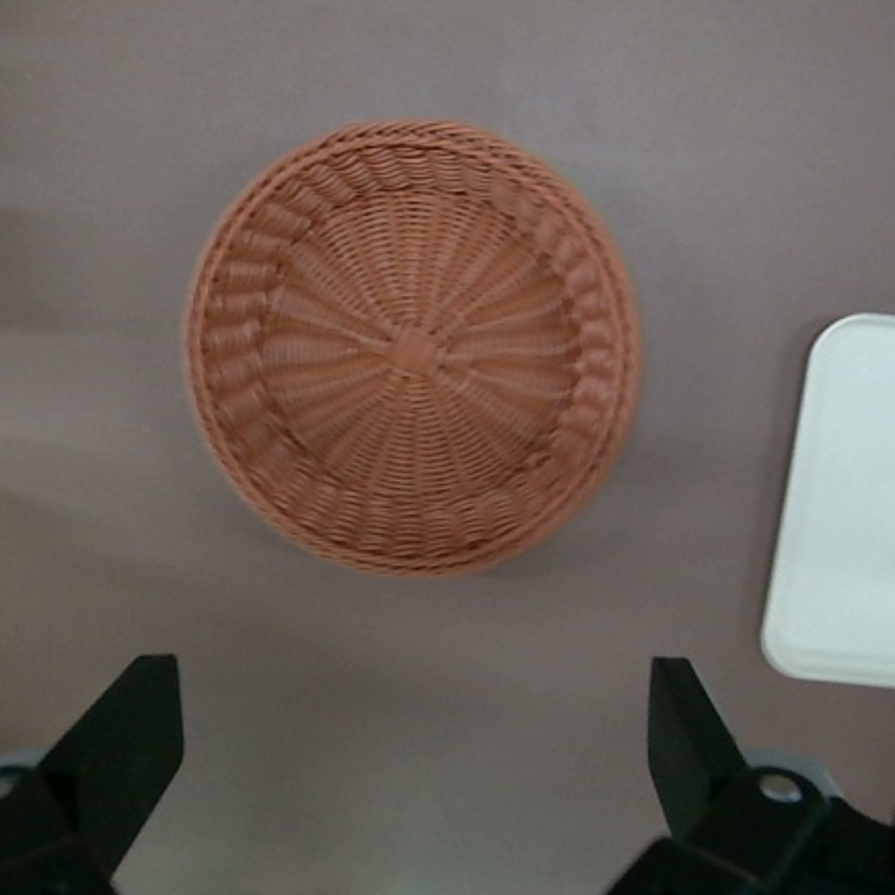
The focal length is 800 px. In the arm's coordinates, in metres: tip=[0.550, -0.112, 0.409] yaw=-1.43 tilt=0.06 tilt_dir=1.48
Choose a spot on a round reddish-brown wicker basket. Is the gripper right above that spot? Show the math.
Round reddish-brown wicker basket: pixel (414, 344)
Spot straight below the gripper: (496, 401)
Error right in the image ≈ -0.056 m
Error up in the image ≈ 0.039 m
Image right, in the arm's axes = (cos(yaw), sin(yaw)) = (cos(-1.43), sin(-1.43)) = (0.140, -0.990)
Image up, in the arm's axes = (-sin(yaw), cos(yaw)) = (0.990, 0.140)
Move = error right × image right + error up × image up = -0.056 × (0.140, -0.990) + 0.039 × (0.990, 0.140) = (0.031, 0.061) m
Target = tip + move = (0.550, -0.112) + (0.031, 0.061) = (0.581, -0.051) m
Distance to move = √(0.031² + 0.061²) = 0.068 m
Lined up (within 0.02 m)? 0.068 ≥ 0.02, so no
